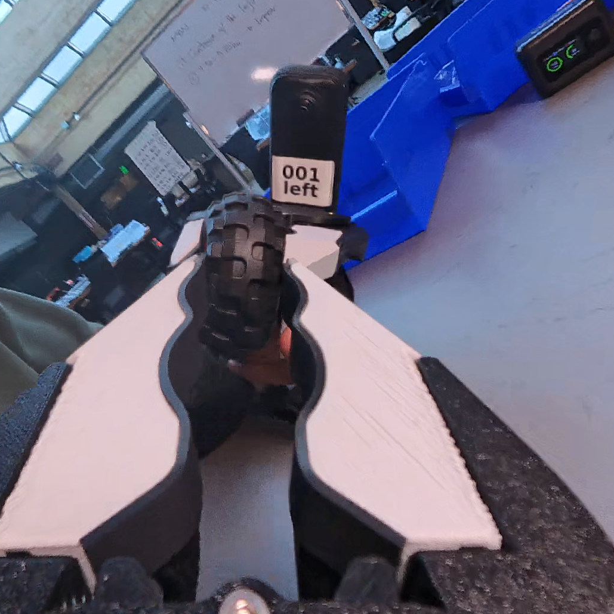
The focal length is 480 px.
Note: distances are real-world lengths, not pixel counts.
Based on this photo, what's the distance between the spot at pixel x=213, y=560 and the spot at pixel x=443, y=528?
about 0.268 m

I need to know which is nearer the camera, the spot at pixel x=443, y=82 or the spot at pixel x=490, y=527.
the spot at pixel x=490, y=527

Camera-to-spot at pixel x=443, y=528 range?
about 0.067 m

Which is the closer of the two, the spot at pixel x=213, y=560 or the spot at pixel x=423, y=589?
the spot at pixel x=423, y=589

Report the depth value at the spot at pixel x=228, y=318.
about 0.142 m

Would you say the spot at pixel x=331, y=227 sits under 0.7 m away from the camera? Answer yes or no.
yes

